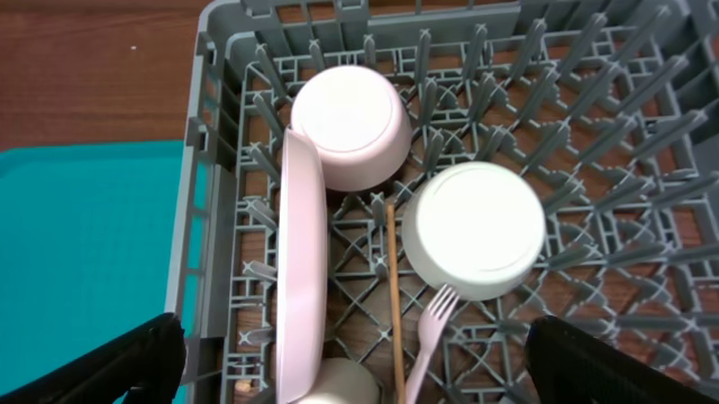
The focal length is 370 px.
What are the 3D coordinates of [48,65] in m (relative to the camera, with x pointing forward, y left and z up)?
(0.495, 0.422, 0.186)

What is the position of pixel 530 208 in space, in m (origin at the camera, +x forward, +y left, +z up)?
(0.274, -0.132, -0.006)

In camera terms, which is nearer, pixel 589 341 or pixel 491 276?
pixel 589 341

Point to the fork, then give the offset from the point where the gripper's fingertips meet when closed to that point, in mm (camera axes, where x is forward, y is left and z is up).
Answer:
(427,336), offset (183, -55, -69)

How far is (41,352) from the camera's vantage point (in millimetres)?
375

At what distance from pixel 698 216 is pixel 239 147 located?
45.5 cm

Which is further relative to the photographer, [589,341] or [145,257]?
[145,257]

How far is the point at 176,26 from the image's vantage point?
1.611 ft

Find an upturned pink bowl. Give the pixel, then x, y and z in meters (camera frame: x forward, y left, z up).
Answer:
(349, 124), at (0.310, 0.005, 0.065)

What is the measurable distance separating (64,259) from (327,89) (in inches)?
13.95

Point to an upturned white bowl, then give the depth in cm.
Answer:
(474, 229), 27.5 cm

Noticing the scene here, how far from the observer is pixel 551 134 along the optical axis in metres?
0.313

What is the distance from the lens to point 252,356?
0.340 meters

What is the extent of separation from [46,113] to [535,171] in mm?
598

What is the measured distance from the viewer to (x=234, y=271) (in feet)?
1.188

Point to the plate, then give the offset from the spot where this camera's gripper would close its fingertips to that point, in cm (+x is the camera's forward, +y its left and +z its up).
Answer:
[299,269], offset (7.8, 2.7, 0.2)

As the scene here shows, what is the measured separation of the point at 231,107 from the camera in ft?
1.326

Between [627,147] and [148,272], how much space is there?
0.507m

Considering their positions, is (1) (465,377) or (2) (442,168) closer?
(1) (465,377)

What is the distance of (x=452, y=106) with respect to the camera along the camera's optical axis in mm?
387

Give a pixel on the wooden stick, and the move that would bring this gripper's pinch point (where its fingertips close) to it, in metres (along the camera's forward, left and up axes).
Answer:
(396,303), offset (0.222, -0.035, -0.055)

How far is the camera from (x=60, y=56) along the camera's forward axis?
49.8cm
